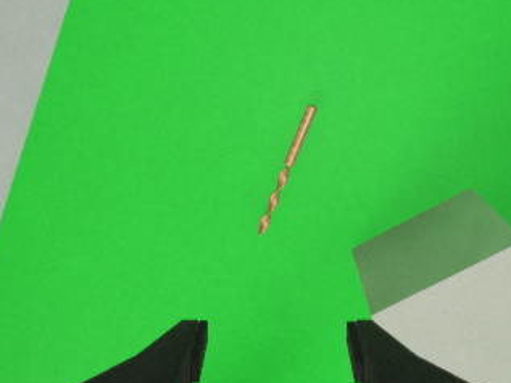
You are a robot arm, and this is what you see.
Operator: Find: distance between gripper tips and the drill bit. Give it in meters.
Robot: 0.074
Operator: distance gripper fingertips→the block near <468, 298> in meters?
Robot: 0.061
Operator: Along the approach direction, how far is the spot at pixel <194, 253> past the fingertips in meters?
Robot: 0.074
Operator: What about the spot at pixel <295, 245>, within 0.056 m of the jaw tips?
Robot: no
